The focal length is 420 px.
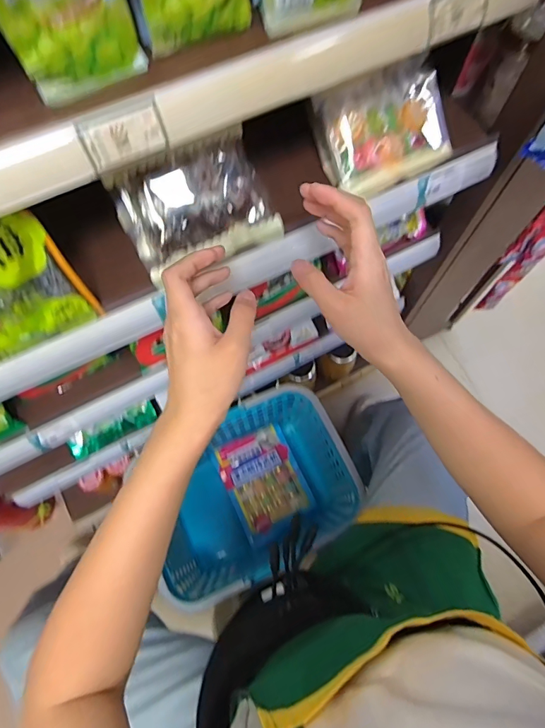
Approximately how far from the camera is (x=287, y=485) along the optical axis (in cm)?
92.0

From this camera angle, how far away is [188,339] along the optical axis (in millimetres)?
310

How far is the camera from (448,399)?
1.189 ft

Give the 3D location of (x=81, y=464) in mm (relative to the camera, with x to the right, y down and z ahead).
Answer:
(-364, 191, 800)

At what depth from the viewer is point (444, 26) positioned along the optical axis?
382 millimetres

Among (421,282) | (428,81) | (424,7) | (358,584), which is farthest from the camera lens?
(421,282)

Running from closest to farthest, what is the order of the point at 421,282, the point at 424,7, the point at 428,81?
the point at 424,7 < the point at 428,81 < the point at 421,282

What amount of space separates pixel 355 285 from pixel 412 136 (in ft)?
0.931

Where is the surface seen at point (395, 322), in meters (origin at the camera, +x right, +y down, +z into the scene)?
(0.103, -0.034, 0.349)

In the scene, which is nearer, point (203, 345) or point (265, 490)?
point (203, 345)

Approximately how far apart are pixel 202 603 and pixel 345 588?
263mm

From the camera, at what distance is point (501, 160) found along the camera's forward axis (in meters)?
0.572

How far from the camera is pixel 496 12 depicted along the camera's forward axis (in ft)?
1.293

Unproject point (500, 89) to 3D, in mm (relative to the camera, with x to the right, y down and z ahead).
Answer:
(329, -397, 607)

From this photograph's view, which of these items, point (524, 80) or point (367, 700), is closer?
point (367, 700)

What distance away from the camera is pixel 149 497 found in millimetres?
305

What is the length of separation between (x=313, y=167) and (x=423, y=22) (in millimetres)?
182

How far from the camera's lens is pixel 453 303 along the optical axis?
1.242 m

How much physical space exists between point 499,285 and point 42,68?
0.710m

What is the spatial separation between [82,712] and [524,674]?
11.71 inches

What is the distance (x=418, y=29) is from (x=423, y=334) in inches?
41.28

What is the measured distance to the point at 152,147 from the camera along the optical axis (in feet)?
1.117
